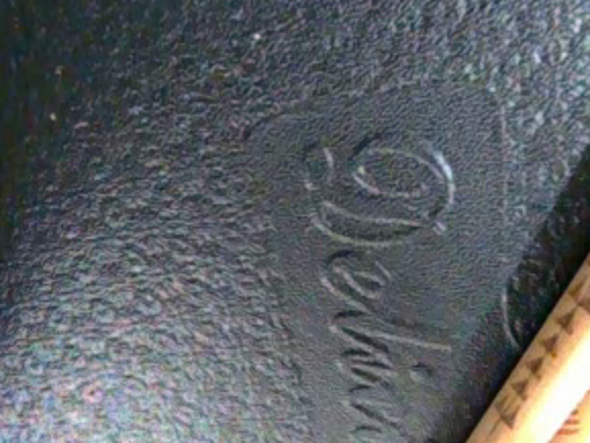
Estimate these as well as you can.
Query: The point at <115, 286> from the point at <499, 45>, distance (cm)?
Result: Around 5.3 centimetres.
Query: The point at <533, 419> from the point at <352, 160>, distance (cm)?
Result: Around 4.0 centimetres.
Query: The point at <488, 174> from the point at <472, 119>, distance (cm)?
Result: Around 0.7 centimetres.
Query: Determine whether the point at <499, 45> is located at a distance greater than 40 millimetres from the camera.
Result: Yes.
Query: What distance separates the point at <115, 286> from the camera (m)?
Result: Around 0.085 metres.
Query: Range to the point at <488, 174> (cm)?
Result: Around 7.8 centimetres.
